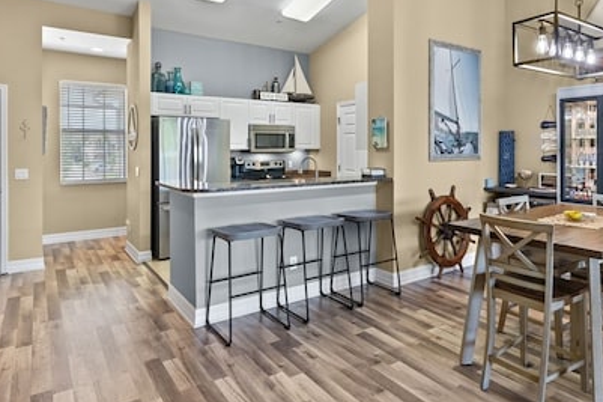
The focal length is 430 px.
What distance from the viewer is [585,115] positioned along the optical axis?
13.3 feet

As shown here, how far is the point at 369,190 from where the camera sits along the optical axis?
14.4 feet

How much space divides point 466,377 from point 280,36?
551 cm

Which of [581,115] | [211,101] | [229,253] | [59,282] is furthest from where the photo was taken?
[211,101]

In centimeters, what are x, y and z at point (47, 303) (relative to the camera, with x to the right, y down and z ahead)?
(-227, 90, 428)

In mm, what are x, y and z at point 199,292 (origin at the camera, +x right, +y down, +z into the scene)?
(-779, 701, 3579)

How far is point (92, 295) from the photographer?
4446mm

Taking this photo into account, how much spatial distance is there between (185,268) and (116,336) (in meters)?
0.68

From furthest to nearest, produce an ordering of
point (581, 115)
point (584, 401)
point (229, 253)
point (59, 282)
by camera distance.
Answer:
point (59, 282) → point (581, 115) → point (229, 253) → point (584, 401)

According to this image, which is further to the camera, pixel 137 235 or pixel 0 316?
pixel 137 235

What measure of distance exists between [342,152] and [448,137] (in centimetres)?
227

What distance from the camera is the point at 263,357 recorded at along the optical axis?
3.03m

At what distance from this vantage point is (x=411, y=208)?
441 centimetres

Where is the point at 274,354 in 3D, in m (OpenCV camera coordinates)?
(-0.16, 1.02, 3.06)

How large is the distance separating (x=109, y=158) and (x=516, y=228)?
20.7ft

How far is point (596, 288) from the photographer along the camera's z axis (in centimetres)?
212

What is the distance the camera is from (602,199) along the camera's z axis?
357cm

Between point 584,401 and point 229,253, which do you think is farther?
point 229,253

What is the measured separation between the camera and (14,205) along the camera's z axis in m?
5.24

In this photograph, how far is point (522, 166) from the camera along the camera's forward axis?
16.5ft

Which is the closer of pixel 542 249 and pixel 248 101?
pixel 542 249

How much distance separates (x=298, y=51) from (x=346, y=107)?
1515mm

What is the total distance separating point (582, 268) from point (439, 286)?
163 cm
